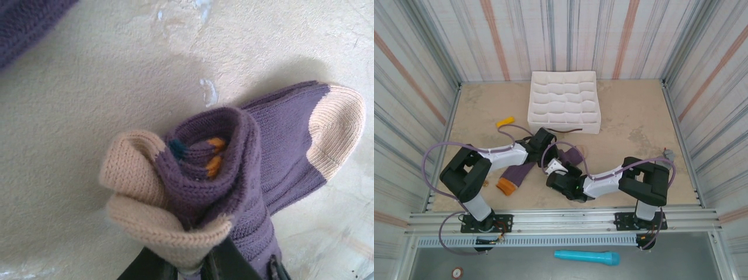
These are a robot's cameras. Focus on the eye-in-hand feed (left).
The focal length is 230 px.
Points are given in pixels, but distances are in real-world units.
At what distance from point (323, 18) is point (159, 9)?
0.114m

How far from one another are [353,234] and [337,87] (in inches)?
9.66

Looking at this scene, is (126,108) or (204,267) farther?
(126,108)

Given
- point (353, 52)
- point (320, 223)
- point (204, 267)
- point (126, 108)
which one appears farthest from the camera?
point (320, 223)

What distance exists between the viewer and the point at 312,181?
15.3 cm

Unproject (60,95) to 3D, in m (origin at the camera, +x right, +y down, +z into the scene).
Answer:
(-0.043, -0.015, 0.078)

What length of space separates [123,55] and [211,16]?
0.145 ft

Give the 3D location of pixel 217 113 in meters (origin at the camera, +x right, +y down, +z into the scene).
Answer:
(0.014, -0.011, 0.098)

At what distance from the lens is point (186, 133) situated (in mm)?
101

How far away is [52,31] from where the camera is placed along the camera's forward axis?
0.237 ft

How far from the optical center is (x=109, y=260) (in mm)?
106

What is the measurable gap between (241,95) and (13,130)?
0.332 feet

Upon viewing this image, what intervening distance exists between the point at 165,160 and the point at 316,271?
0.882 feet

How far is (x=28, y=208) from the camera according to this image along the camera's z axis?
82 mm

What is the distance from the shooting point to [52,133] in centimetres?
8.0

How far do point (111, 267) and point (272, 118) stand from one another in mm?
109

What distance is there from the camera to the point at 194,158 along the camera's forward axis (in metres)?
0.089

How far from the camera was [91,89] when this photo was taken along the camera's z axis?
0.083 m

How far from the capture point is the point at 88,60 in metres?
0.080

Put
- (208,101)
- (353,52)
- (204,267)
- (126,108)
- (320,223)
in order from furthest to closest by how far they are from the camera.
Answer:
(320,223), (353,52), (208,101), (126,108), (204,267)

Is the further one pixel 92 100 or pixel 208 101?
pixel 208 101

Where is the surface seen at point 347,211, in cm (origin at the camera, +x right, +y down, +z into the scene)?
(18.2, 8.2, 25.2)
